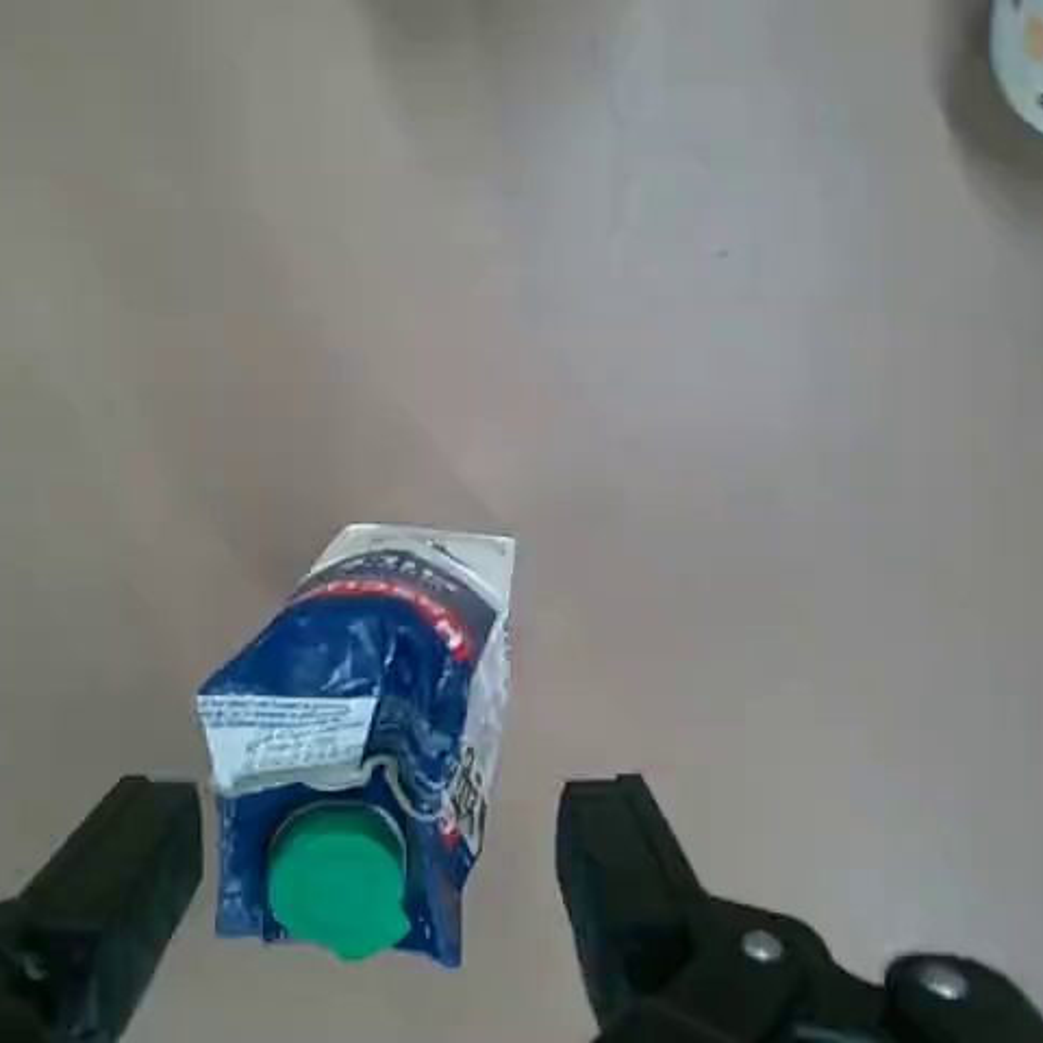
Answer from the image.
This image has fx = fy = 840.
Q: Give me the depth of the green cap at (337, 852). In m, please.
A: Roughly 0.176 metres from the viewpoint.
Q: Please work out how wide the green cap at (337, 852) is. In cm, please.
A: 2.9 centimetres or so.
